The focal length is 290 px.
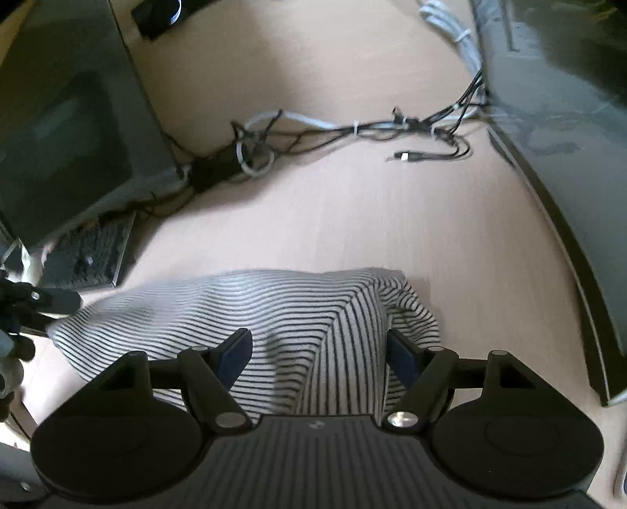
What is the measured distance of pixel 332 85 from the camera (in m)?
0.377

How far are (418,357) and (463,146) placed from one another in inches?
13.05

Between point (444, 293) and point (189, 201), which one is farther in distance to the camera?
point (189, 201)

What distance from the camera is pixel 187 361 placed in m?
0.083

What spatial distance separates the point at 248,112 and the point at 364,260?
1.132 ft

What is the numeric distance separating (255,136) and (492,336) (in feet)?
1.213

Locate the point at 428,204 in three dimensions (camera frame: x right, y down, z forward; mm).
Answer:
(115, -64, 273)

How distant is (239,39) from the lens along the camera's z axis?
0.335 meters

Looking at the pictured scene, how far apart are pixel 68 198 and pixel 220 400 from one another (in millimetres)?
520

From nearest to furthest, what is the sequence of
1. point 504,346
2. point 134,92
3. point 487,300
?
point 504,346 → point 487,300 → point 134,92

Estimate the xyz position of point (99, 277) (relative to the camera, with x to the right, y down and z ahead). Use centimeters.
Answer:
(-32.8, 1.4, 36.3)

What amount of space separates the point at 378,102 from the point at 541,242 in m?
0.309

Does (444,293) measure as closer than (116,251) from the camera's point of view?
Yes

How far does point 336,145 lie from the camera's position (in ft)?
1.366

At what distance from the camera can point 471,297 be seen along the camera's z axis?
0.196m

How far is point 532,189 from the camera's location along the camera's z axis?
21.9 cm

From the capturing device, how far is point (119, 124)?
10.20 inches

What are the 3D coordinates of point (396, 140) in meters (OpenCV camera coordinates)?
(0.116, -0.179, 0.373)

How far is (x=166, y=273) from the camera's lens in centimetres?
34.3

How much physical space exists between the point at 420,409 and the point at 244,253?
0.278m

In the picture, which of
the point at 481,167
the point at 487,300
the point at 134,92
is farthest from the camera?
the point at 481,167

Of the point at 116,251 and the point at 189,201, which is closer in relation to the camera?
the point at 116,251

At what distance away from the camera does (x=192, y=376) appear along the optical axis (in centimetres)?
7.5
